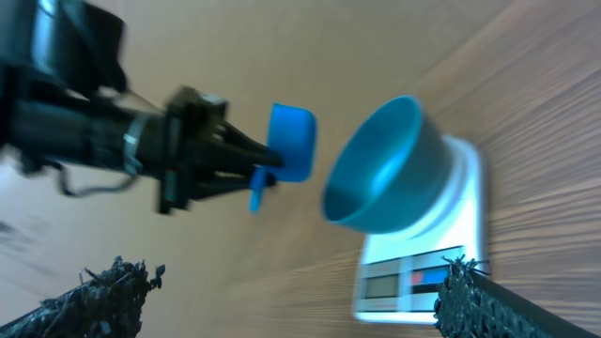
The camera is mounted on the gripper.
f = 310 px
[INFO] the small blue scoop forward offset from the gripper tips along the gripper's axis: 21.8 cm
[INFO] the white scale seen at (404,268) camera depth: 31.6 cm
[INFO] the small blue scoop left/right from fingers: Left 0.6 cm
[INFO] L/R of the white scale w.r.t. gripper: Right
